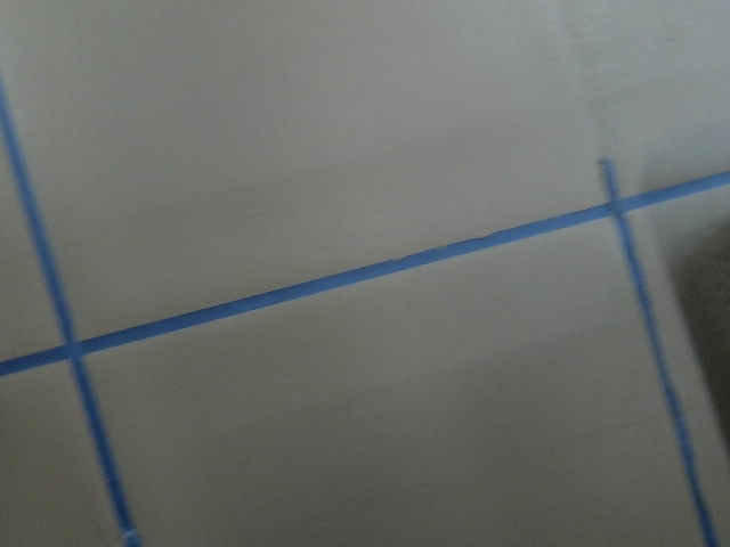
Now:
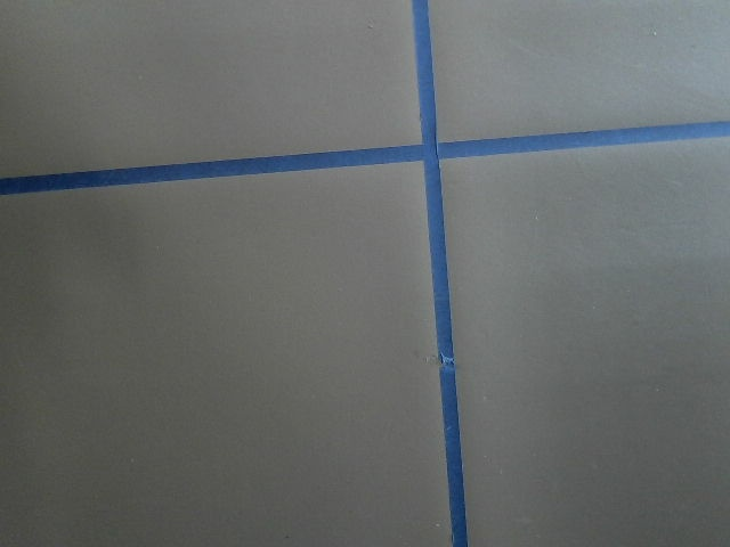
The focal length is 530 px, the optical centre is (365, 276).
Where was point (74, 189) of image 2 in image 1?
out of view
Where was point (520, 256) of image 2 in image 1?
[176, 426]
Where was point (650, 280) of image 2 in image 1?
[302, 423]
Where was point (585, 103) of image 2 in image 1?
[206, 279]
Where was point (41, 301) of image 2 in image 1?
out of view
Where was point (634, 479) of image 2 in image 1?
out of view
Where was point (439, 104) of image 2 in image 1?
[73, 307]
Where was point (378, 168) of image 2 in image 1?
[27, 374]
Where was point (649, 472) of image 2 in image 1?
out of view
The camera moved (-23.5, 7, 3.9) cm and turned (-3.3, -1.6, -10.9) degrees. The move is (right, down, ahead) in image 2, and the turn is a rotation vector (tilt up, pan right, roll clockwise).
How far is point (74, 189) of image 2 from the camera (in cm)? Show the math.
Same point in image 1: out of view, so can't triangulate
Depth by eye ~ 32.7 cm
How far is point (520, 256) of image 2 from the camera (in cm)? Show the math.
Same point in image 1: (176, 426)
Lens distortion: small
With the camera's turn undone = (176, 426) rotated by (3.3, 1.6, 10.9) degrees = (173, 356)
Shift in x = 173 - 520 = -347 px
Pixels from centre = 173 - 365 = -192 px
Depth = (focal length * move right - pixels from centre * move ahead) / shift = (530 * (-23.5) - (-192) * 3.9) / (-347) = (-12455 - (-748.8)) / (-347) = -11706.2 / (-347) = 33.7 cm
